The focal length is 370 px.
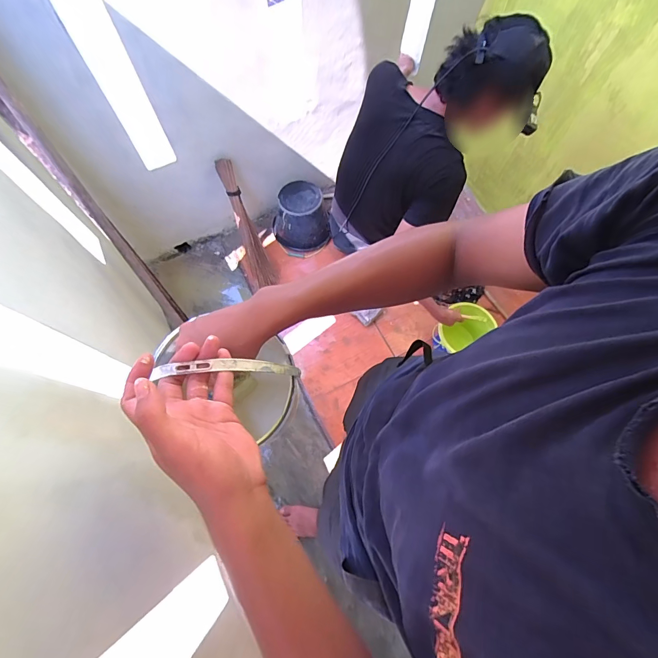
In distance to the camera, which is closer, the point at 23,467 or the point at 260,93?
the point at 23,467

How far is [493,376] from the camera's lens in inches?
9.70

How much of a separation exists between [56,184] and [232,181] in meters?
0.574

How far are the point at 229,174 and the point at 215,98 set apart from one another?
27.2 cm

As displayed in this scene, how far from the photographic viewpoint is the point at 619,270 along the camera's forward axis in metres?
0.210

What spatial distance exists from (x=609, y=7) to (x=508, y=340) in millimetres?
1300

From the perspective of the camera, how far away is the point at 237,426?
13.01 inches

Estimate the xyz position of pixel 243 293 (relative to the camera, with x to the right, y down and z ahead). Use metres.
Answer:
(-0.374, -0.158, 1.610)

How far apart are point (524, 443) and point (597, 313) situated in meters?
0.085

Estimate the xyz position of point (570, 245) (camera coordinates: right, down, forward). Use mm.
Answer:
(171, -59, 260)

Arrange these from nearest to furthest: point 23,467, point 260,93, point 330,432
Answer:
point 23,467 < point 260,93 < point 330,432

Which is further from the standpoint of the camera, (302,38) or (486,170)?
(486,170)

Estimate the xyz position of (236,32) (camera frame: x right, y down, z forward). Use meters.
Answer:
(-0.261, -0.838, 1.037)

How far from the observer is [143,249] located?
1545 millimetres

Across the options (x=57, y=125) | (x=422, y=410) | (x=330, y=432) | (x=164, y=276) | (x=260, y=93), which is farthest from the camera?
(x=164, y=276)

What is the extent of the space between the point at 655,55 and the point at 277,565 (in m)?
1.378

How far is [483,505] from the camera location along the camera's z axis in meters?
0.208

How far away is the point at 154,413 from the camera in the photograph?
0.262 metres

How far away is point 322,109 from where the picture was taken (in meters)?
1.365

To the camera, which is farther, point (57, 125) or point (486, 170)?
point (486, 170)

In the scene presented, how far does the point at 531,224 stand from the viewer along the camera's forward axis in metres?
0.303

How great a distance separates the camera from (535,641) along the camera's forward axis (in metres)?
0.160

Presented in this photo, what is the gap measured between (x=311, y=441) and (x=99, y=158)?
118.9cm
